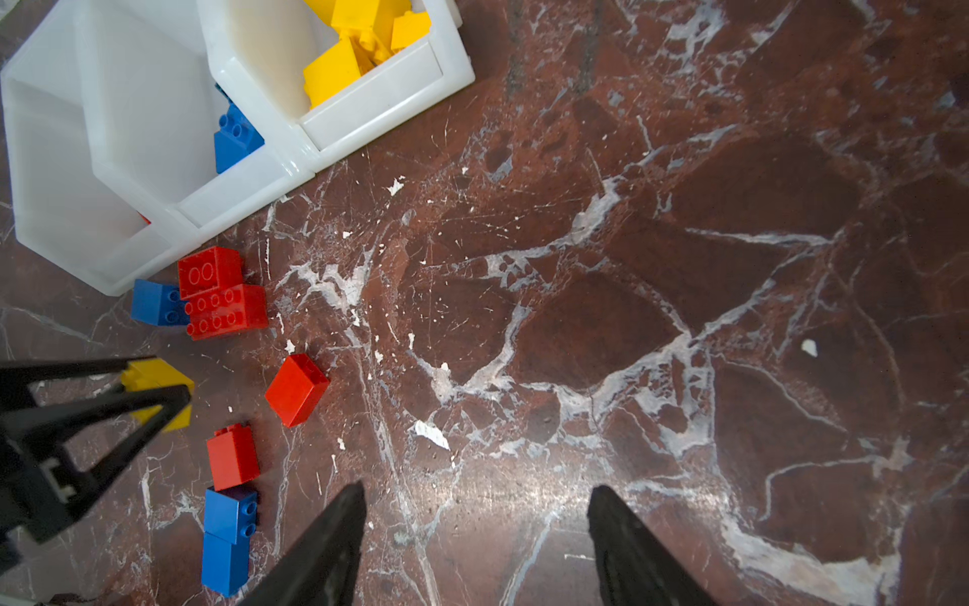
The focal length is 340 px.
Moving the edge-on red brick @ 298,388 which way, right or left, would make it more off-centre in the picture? Left.
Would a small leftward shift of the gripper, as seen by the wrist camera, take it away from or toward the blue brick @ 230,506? Toward.
